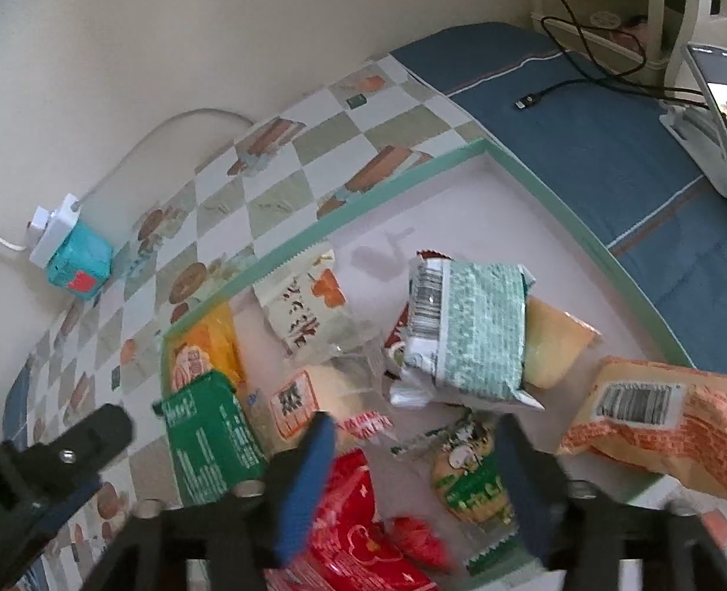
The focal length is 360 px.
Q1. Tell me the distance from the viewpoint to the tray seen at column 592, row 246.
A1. ~171 millimetres

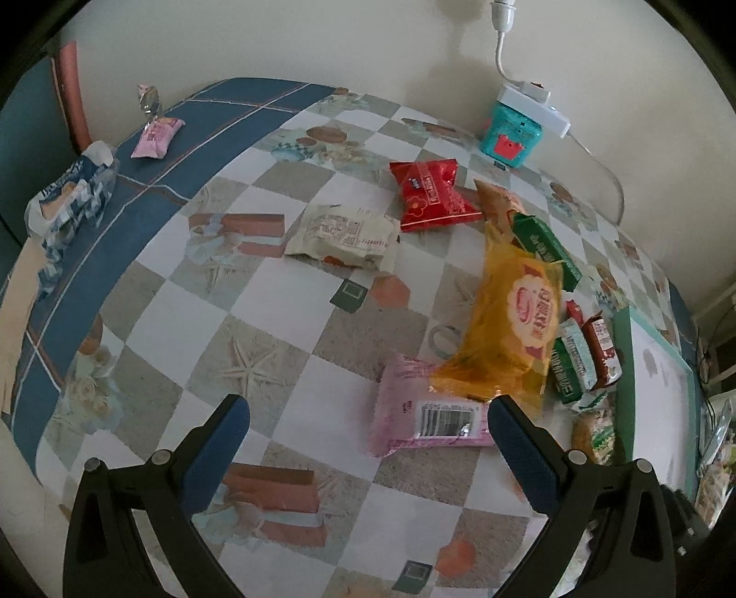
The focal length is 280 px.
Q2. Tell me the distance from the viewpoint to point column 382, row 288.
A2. ~214 millimetres

